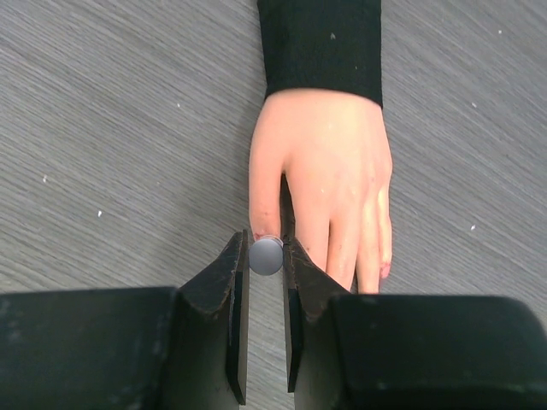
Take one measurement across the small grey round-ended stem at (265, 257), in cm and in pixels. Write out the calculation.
True span ≈ 1.7 cm
Endpoints: (265, 236), (265, 275)
Span in the image = 275 - 236 = 39 px
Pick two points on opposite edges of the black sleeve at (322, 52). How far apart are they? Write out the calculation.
True span ≈ 6.6 cm
Endpoints: (263, 52), (379, 52)
Span in the image = 379 - 263 = 116 px
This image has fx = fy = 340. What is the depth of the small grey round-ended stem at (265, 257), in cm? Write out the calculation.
Distance = focal length · true span / span in the image = 340 · 1.7 / 39 = 14.8 cm
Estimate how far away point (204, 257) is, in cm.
20.0
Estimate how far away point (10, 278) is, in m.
0.178
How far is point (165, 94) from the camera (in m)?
0.199
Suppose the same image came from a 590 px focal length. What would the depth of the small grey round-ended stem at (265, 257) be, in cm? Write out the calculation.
Distance = focal length · true span / span in the image = 590 · 1.7 / 39 = 25.7 cm
